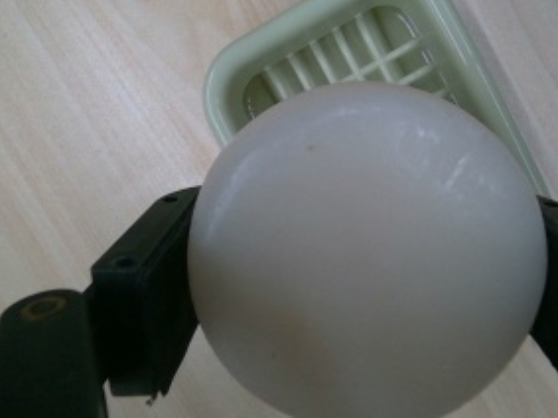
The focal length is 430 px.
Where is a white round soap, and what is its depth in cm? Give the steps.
Pixel: (367, 245)
Opposite edges: (190, 250), (545, 250)
Apparent size = 545 − 190 = 355 px
Real size ≈ 6.4 cm
Depth = focal length × real size / apparent size = 430 × 6.4 / 355 = 7.8 cm
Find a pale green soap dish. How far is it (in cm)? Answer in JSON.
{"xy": [373, 30], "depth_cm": 13.8}
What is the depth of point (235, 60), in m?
0.14
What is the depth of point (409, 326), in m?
0.07
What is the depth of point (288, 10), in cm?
13.3
